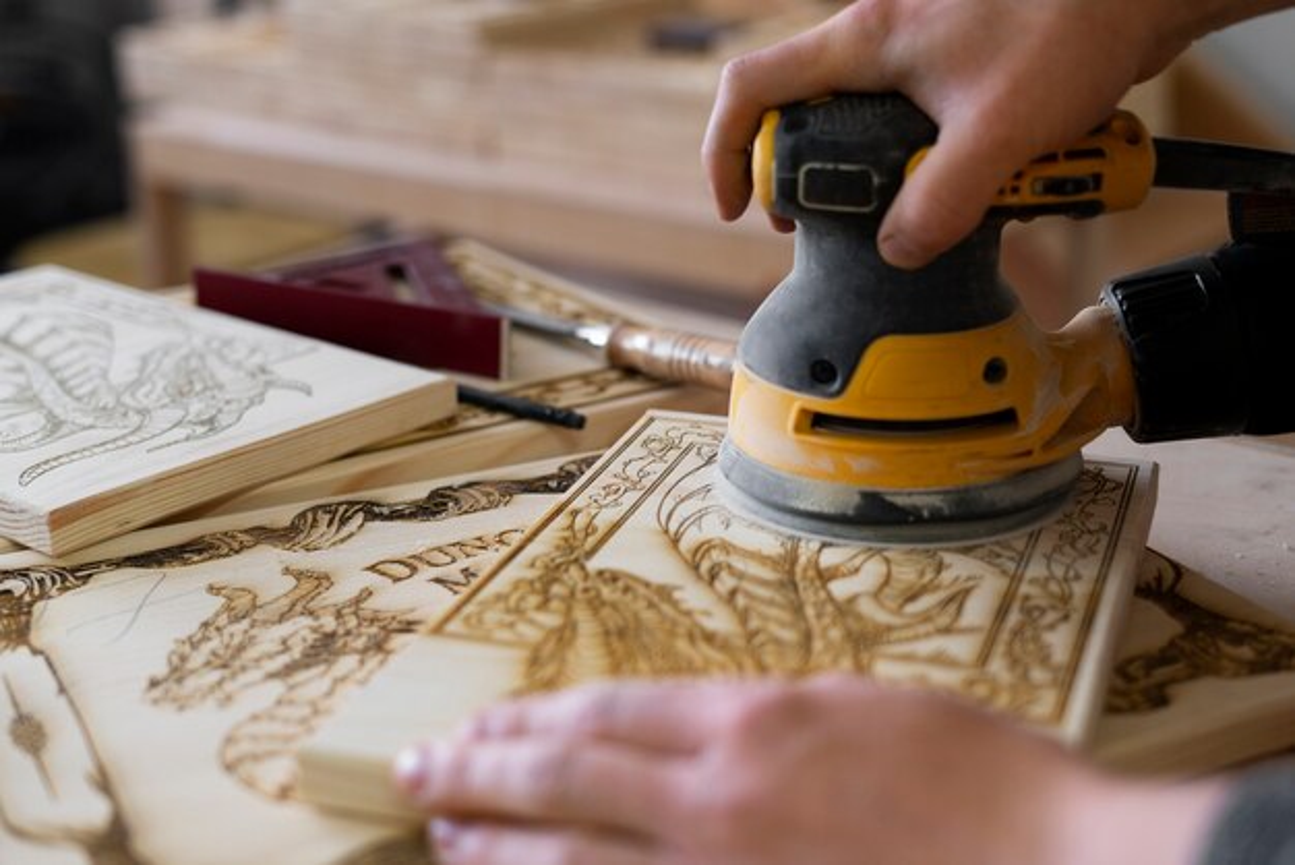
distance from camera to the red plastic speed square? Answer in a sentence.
The scene depth at the red plastic speed square is 1.20 metres.
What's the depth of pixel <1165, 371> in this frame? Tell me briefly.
Pixel <1165, 371> is at a depth of 1.02 metres.
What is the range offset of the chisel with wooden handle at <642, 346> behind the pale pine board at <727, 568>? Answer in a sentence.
The chisel with wooden handle at <642, 346> sits deeper in the scene than the pale pine board at <727, 568>, by 0.23 metres.
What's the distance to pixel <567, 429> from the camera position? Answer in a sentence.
In this image, the depth of pixel <567, 429> is roughly 1.15 metres.
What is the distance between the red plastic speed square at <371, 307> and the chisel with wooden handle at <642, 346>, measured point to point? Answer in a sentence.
The distance separating the red plastic speed square at <371, 307> and the chisel with wooden handle at <642, 346> is roughly 0.13 metres.
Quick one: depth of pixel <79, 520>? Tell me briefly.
The range from the camera to pixel <79, 520> is 1.03 metres.
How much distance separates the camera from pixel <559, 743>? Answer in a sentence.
The estimated depth of pixel <559, 743> from the camera is 0.85 metres.
